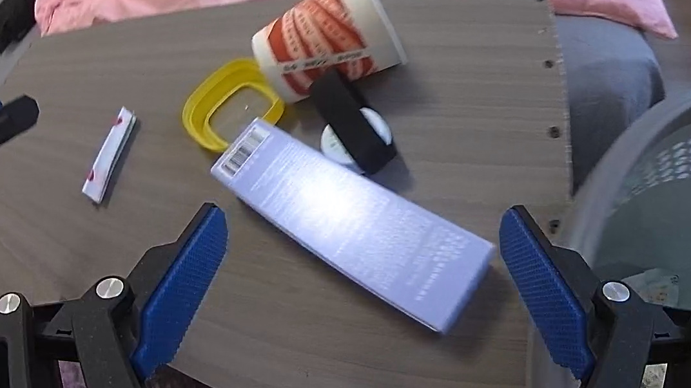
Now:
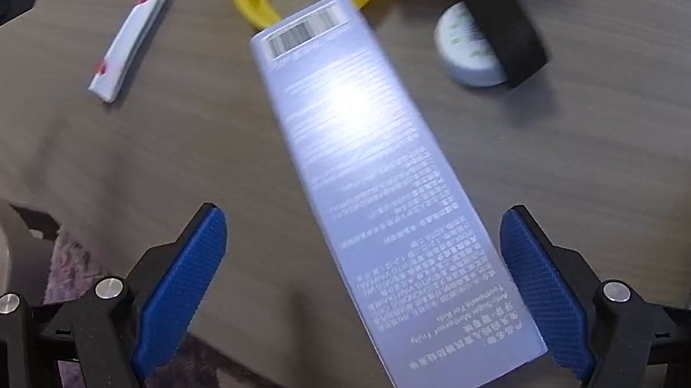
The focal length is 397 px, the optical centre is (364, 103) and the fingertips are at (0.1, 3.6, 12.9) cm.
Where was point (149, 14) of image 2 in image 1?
[124, 134]
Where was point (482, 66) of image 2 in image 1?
[350, 162]
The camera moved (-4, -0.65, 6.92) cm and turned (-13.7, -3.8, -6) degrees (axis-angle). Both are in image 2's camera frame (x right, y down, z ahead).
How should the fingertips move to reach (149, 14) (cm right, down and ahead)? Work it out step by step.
Match in image 1: (124, 134)
Lens distortion: too large to triangulate
Depth by eye ≈ 22.4 cm
Right of the camera ≈ -13.8 cm
Down from the camera ≈ -5.8 cm
Offset = (right, down, depth) − fingertips = (-13.8, -5.8, 22.4) − (0.1, 3.6, 12.9) = (-13.9, -9.4, 9.5) cm
Is that point where the fingertips would close? no
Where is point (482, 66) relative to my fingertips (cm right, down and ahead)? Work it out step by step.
Match in image 1: (350, 162)
Lens distortion: small
With the camera's turn undone = (350, 162) rotated by (13.7, 3.8, 6) degrees = (375, 66)
Shift in x = 375 − 482 = -107 px
Pixels from centre = 375 − 364 = 11 px
Depth = (focal length × move right − pixels from centre × move ahead) ÷ shift = (397 × (-4) − 11 × 6.92) ÷ (-107) = (-1588 − 76.12) ÷ (-107) = -1664.12 ÷ (-107) = 15.6 cm
Right of the camera ≈ 4.8 cm
Down from the camera ≈ -1.5 cm
Offset = (right, down, depth) − fingertips = (4.8, -1.5, 15.6) − (0.1, 3.6, 12.9) = (4.7, -5.1, 2.7) cm
Is that point where the fingertips would close? no
